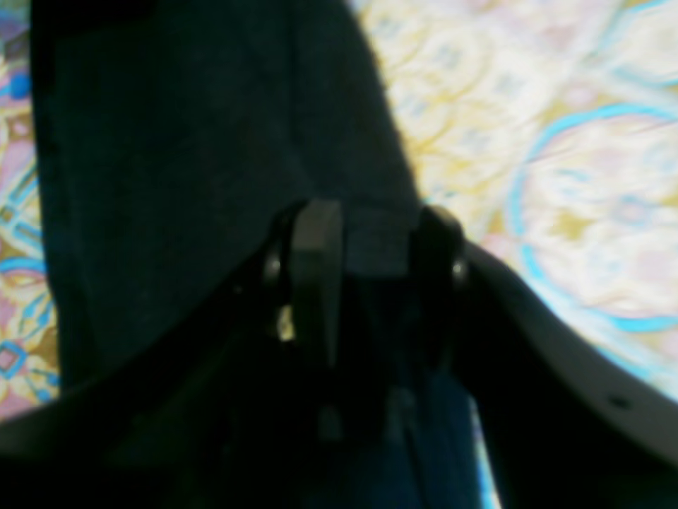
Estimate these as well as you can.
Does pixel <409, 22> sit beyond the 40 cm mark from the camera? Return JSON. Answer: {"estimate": false}
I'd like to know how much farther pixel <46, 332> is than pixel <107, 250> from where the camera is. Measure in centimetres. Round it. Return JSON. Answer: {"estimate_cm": 2}
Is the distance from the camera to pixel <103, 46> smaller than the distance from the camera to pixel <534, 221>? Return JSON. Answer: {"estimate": false}
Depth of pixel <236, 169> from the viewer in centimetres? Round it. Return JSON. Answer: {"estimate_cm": 15}
